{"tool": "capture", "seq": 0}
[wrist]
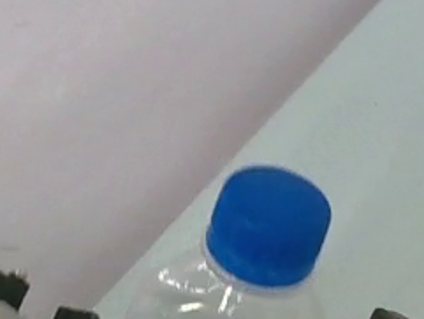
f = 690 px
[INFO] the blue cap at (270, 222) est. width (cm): 2.9
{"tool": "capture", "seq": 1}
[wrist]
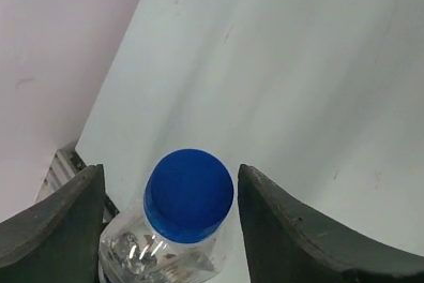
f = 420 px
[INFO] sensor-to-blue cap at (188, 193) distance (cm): 14.2
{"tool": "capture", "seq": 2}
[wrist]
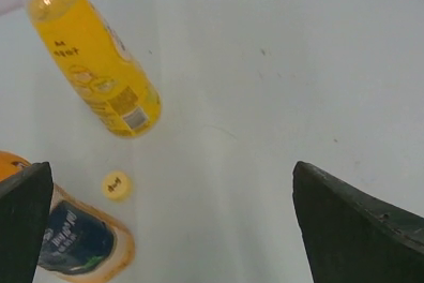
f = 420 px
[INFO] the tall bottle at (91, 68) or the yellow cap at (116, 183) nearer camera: tall bottle
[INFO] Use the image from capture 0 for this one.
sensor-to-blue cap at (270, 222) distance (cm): 17.1
